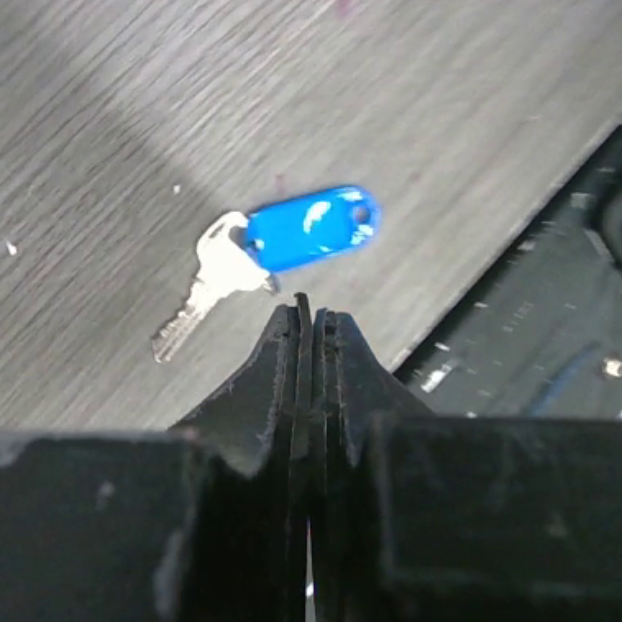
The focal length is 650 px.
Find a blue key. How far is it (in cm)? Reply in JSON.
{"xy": [317, 225], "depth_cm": 21.4}
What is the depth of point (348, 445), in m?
0.07
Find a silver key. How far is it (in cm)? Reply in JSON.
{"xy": [230, 269], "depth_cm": 20.8}
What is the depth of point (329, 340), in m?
0.12
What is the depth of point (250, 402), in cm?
8.8
